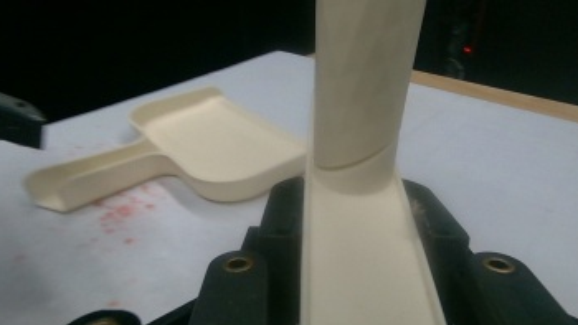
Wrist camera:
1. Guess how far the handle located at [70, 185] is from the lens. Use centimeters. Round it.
Roughly 23 cm
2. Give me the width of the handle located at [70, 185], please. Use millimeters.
Roughly 28 mm
